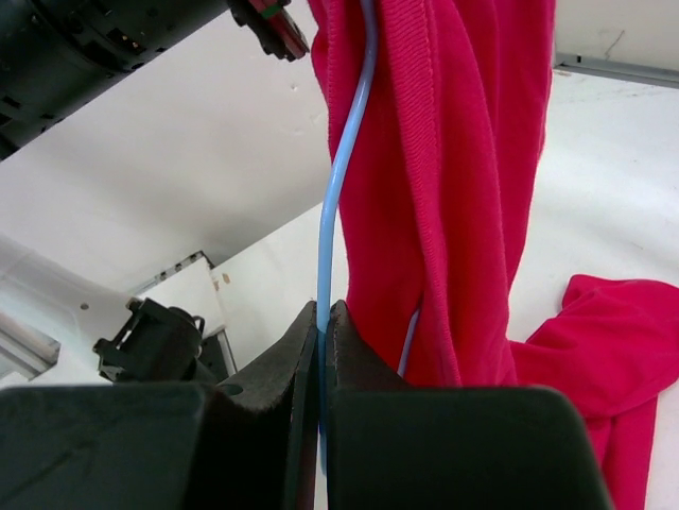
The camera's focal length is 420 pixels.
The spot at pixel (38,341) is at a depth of 65 cm.
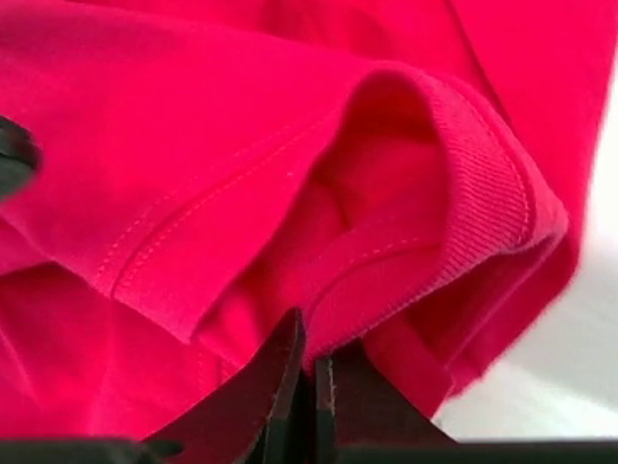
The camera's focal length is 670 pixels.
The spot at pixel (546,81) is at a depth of 16 cm.
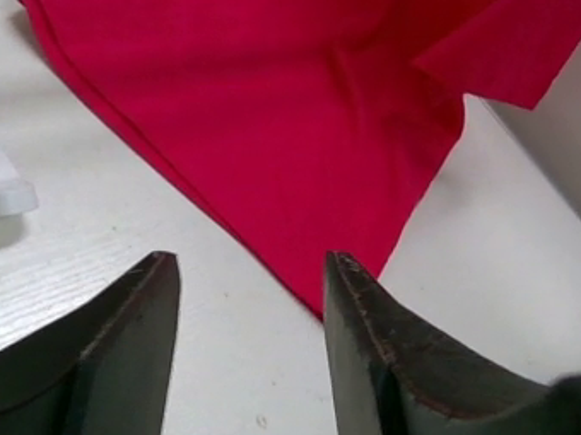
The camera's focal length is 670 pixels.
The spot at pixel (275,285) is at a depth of 46 cm.
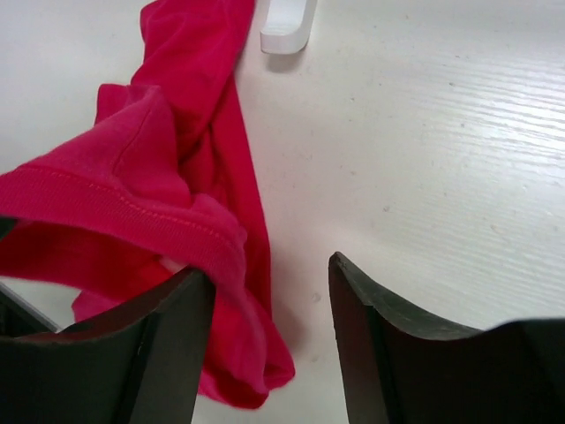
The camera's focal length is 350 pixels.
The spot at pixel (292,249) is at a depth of 27 cm.
